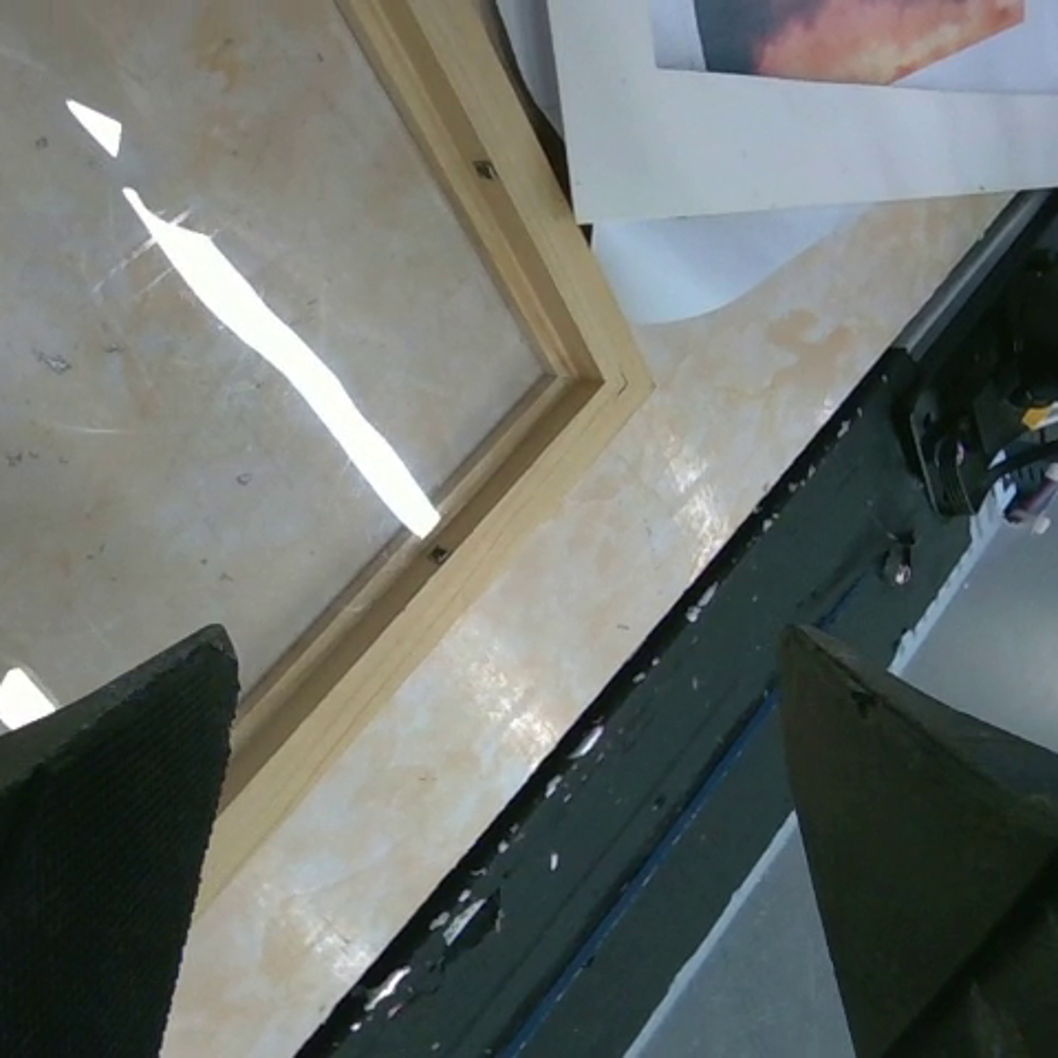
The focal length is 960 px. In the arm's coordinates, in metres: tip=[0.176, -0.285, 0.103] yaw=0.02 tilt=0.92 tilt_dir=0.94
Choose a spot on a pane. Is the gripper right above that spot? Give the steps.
Pane: pixel (40, 347)
Where the gripper would land: (257, 555)
Gap right in the picture ≈ -0.043 m
Gap up in the picture ≈ 0.047 m
Picture right, in the arm's axes = (cos(yaw), sin(yaw)) = (cos(0.02), sin(0.02)) = (1.000, 0.020)
Picture up, in the arm's axes = (-sin(yaw), cos(yaw)) = (-0.020, 1.000)
Move = gap right × picture right + gap up × picture up = -0.043 × (1.000, 0.020) + 0.047 × (-0.020, 1.000) = (-0.044, 0.046) m
Goal = tip + move = (0.176, -0.285) + (-0.044, 0.046) = (0.132, -0.239) m
Length of the move = √((-0.044)² + 0.046²) = 0.064 m
Lined up (within 0.02 m)? 0.064 ≥ 0.02, so no
